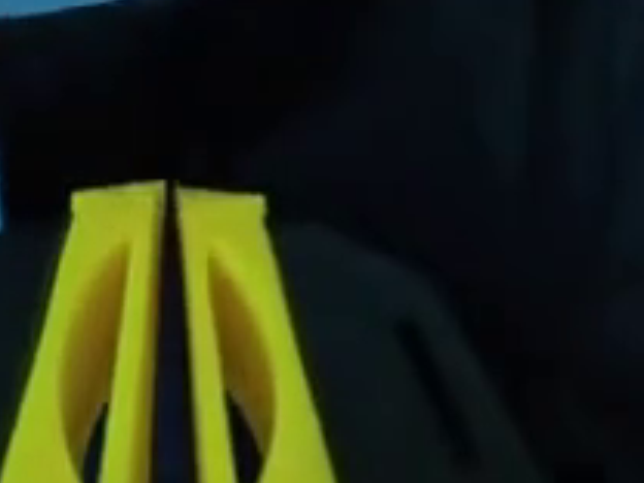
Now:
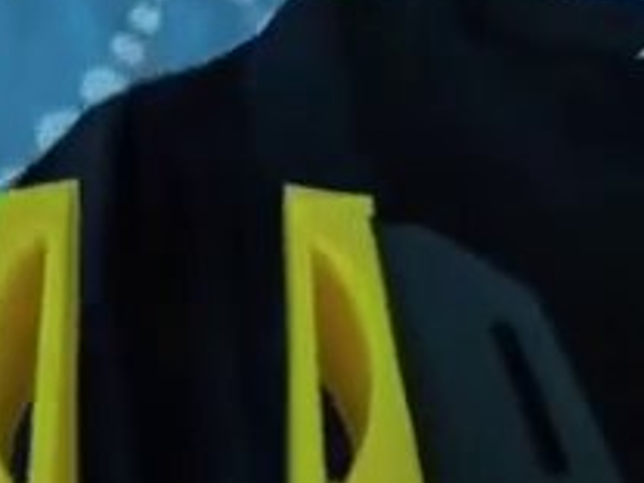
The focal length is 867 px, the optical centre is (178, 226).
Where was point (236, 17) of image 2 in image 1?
out of view
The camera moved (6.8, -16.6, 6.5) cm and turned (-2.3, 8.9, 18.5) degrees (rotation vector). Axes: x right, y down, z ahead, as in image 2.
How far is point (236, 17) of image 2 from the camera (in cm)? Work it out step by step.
Match in image 1: out of view, so can't triangulate
Depth by eye ~ 33.7 cm
